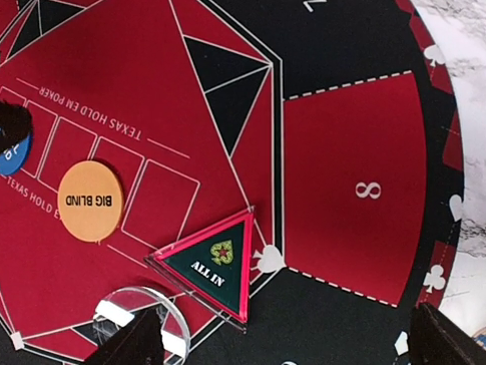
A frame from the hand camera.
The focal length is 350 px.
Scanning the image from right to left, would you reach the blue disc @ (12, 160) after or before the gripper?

After.

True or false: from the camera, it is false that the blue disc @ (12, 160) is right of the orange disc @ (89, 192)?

True.

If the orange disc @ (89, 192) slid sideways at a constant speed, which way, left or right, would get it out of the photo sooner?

Left.

